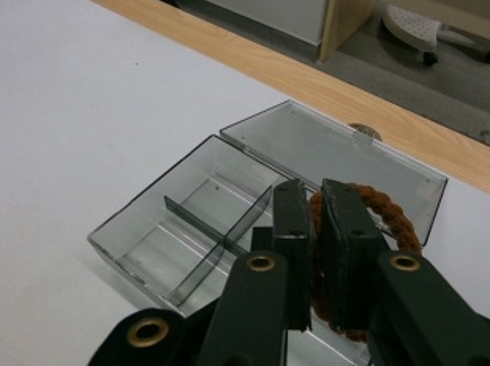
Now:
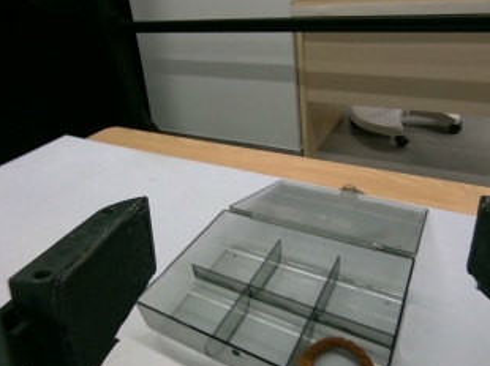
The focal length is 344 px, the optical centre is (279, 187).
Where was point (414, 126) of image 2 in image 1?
[449, 45]
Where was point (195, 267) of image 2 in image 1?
[167, 199]
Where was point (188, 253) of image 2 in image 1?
[162, 181]
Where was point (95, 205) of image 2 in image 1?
[63, 85]
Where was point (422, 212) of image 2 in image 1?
[441, 180]
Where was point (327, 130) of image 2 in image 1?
[353, 26]
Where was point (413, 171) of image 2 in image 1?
[431, 96]
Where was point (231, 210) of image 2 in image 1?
[221, 137]
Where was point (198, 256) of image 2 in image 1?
[174, 183]
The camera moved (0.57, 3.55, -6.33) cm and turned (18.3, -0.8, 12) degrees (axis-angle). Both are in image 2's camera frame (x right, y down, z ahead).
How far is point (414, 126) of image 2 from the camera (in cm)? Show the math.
Match in image 1: (449, 45)
Lens distortion: small
With the camera's turn undone = (449, 45) rotated by (-18.3, 0.8, -12) degrees = (420, 132)
Disparity in x = 420 − 414 = 6 px, too small to triangulate
Depth by eye ≈ 199.2 cm
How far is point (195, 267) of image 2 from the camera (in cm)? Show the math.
Match in image 1: (167, 199)
Lens distortion: small
With the camera's turn undone = (167, 199) rotated by (-18.3, 0.8, -12) degrees = (181, 338)
Disparity in y = 338 − 267 = 71 px
Pixels from centre = 338 − 187 = 151 px
Depth = (focal length × move down − pixels from centre × move ahead) / disparity = (344 × 3.55 − 151 × (-6.33)) / 71 = (1221.2 − (-955.83)) / 71 = 2177.03 / 71 = 30.7 cm
